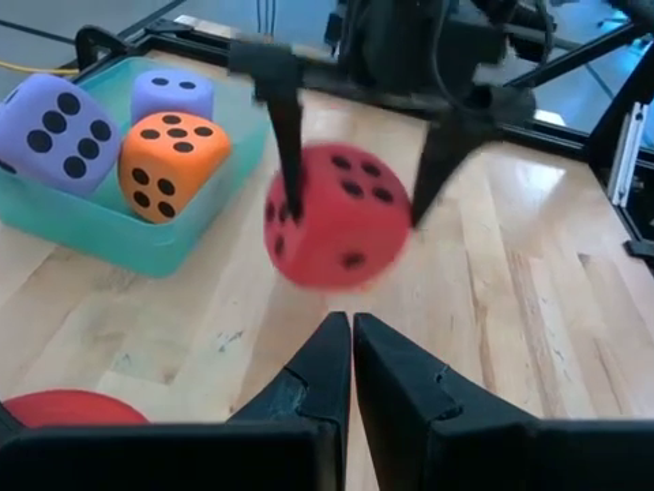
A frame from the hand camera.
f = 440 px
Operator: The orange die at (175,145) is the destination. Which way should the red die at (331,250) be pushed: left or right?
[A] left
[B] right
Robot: A
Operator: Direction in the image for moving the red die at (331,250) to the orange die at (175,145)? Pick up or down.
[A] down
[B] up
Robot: B
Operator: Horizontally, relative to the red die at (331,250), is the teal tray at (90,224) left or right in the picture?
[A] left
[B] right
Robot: A
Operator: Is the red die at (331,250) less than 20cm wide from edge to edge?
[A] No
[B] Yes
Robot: B
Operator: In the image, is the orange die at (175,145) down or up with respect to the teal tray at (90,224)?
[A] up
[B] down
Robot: A
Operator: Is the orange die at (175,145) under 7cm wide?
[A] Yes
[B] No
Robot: B
